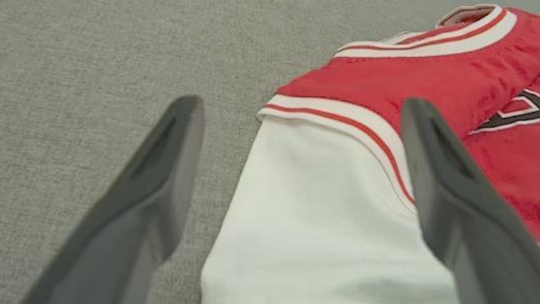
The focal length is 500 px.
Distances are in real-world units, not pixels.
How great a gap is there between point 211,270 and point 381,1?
291 mm

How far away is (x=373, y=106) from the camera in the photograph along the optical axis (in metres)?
0.22

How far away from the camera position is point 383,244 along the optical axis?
20.2 centimetres

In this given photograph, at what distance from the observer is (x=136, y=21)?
0.907 feet

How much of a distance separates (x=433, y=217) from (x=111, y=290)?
0.166 ft

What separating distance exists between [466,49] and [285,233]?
0.506ft

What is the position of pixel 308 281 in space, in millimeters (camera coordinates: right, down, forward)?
(15, 46, 186)

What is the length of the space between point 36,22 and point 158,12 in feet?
0.22

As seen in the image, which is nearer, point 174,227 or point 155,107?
point 174,227

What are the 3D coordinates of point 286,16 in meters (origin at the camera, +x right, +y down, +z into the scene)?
(0.012, -0.091, 0.323)

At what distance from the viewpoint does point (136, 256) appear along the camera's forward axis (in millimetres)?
74

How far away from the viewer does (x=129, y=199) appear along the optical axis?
3.14 inches

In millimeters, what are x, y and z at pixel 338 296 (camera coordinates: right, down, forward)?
(25, 51, 184)

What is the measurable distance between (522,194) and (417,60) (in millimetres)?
85

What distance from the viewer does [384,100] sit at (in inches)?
8.88

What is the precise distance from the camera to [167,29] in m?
0.28

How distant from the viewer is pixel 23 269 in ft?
0.57

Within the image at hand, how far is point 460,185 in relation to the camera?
0.261 ft
